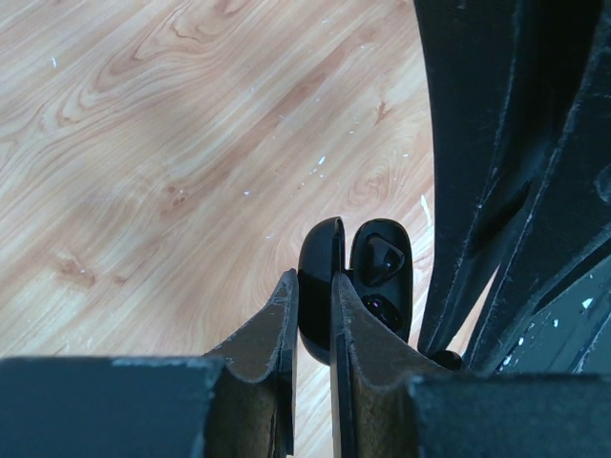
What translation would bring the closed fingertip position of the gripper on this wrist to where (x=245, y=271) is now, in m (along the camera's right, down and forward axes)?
(-0.052, 0.015, 0.184)

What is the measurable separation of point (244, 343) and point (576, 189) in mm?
73

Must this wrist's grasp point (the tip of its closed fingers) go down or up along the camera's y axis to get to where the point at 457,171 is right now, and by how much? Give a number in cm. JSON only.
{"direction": "up", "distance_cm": 3.2}

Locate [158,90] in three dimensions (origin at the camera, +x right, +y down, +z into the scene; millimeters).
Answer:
(-118, -111, 334)

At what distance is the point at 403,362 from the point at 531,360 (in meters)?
0.37

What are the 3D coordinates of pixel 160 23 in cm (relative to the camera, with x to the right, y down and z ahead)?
(-11.8, -16.8, 34.0)

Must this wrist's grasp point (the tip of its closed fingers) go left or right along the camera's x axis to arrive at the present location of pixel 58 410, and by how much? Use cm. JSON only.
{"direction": "left", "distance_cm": 2.3}

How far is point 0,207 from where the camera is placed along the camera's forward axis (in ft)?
0.99

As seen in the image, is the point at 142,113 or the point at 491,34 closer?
the point at 491,34

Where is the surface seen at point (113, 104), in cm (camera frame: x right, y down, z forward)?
(-14.9, -9.7, 32.6)

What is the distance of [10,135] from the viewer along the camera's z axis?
1.011 feet

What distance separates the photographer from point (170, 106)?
0.34m

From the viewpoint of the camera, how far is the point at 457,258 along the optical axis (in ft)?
0.35

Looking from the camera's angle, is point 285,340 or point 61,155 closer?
point 285,340

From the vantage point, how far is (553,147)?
80mm

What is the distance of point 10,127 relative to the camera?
1.013 feet

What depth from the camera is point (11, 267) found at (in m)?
0.30

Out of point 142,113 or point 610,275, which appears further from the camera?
point 610,275

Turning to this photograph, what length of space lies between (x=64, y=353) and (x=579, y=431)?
0.34 meters

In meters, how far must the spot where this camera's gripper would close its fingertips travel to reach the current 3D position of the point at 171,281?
0.20

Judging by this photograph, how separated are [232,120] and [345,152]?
9.9 cm

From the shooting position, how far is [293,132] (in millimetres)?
354

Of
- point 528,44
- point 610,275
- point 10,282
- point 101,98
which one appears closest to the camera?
point 528,44

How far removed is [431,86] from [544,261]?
47 millimetres

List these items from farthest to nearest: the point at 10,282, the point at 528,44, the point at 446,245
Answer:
1. the point at 10,282
2. the point at 446,245
3. the point at 528,44

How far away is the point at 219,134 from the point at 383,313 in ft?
0.80

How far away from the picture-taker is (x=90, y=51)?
1.071 ft
